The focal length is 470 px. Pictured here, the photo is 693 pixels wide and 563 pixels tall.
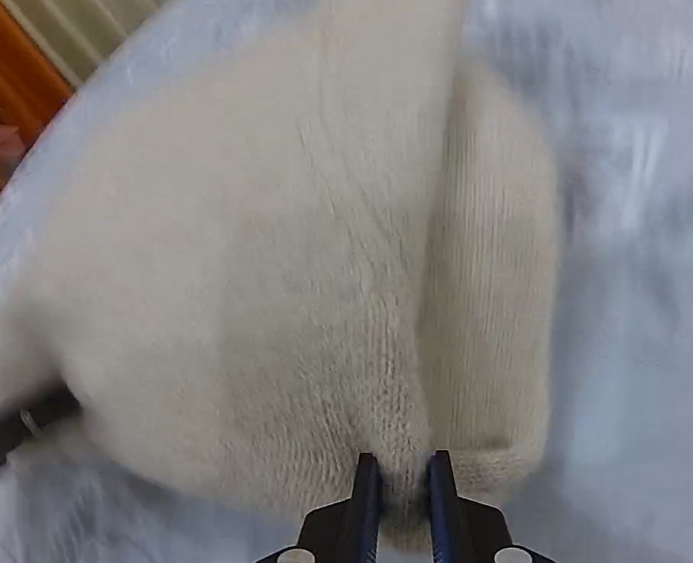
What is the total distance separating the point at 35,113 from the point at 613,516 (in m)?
1.550

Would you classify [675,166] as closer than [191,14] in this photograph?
Yes

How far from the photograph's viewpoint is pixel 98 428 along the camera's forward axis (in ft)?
0.528

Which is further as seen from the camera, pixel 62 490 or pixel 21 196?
pixel 21 196

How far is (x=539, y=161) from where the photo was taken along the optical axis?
14.8 centimetres

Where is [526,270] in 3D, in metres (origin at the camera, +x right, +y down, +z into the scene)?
(0.052, -0.004, 0.133)

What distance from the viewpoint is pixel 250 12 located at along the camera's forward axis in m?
0.498

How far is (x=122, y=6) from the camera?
49.63 inches

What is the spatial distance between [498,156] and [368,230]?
5.1 centimetres

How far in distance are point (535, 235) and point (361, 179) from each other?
0.182 ft

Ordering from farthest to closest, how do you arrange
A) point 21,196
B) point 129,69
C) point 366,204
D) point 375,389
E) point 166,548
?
point 129,69
point 21,196
point 166,548
point 366,204
point 375,389

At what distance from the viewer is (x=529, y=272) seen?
13.3 cm

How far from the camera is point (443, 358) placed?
125 mm

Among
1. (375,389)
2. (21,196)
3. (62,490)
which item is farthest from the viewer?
(21,196)

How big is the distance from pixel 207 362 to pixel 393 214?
0.072 metres

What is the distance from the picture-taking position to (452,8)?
6.99 inches

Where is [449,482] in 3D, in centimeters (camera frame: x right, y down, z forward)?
(2.2, 4.3, 9.5)

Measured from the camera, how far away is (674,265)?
0.503 ft

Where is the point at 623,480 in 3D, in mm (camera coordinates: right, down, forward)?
(87, 61, 122)

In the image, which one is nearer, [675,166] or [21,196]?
[675,166]

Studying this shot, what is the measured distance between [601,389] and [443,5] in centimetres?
16.8

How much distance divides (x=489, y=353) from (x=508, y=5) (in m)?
0.312

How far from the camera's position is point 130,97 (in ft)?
1.605
